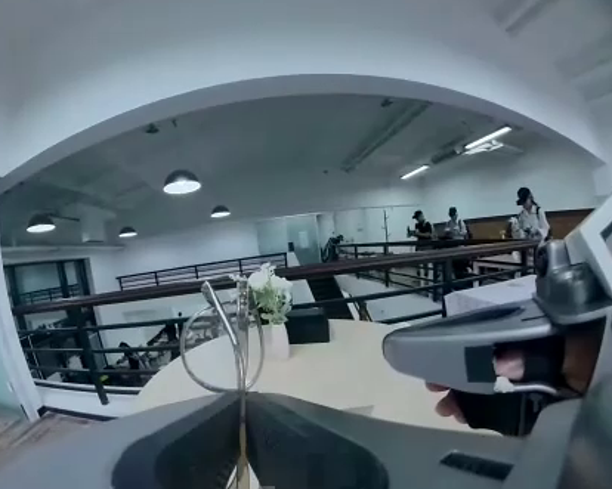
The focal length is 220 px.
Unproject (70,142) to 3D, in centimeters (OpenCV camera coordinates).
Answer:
(-150.7, -80.8, 94.7)

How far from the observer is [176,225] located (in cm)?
513.4

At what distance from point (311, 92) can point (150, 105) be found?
100.0 centimetres

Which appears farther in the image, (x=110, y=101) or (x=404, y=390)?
(x=110, y=101)

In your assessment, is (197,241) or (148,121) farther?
(197,241)

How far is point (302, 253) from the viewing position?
688.8 cm

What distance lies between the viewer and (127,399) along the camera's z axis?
3.405 feet

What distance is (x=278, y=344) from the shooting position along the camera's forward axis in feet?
2.169

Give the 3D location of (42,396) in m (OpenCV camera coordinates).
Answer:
(-2.165, 1.250, 0.737)

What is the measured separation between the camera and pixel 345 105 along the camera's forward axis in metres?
3.636

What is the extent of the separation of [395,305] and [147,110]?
14.712 ft

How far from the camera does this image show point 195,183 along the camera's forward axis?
2558 millimetres

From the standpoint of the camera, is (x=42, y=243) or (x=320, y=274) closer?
(x=320, y=274)

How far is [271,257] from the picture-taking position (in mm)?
6561

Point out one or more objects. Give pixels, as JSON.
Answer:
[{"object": "glasses", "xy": [218, 336]}]

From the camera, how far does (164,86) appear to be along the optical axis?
3.502ft

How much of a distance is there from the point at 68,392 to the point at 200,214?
16.174 ft

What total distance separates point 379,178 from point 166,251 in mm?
6331
